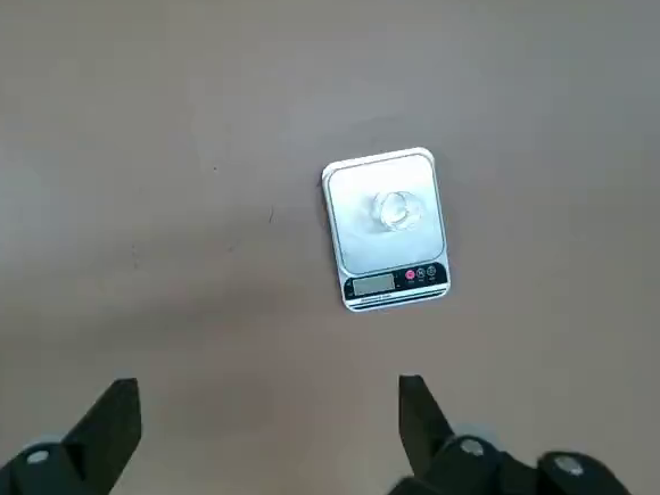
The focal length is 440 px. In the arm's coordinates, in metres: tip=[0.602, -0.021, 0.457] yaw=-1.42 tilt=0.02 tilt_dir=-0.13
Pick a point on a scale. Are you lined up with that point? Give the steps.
Scale: at (382, 199)
Spot straight below the gripper: (290, 232)
Gap right in the picture ≈ 0.118 m
Gap up in the picture ≈ 0.045 m
Picture right, in the arm's axes = (cos(yaw), sin(yaw)) = (cos(-1.42), sin(-1.42)) = (0.150, -0.989)
Picture up, in the arm's axes = (-sin(yaw), cos(yaw)) = (0.989, 0.150)
Move = gap right * picture right + gap up * picture up = 0.118 * (0.150, -0.989) + 0.045 * (0.989, 0.150) = (0.062, -0.110) m
Goal = tip + move = (0.602, -0.021) + (0.062, -0.110) = (0.664, -0.131) m
Length of the move = sqrt(0.062^2 + (-0.110)^2) = 0.126 m
Lined up (within 0.02 m)? 0.126 >= 0.02, so no
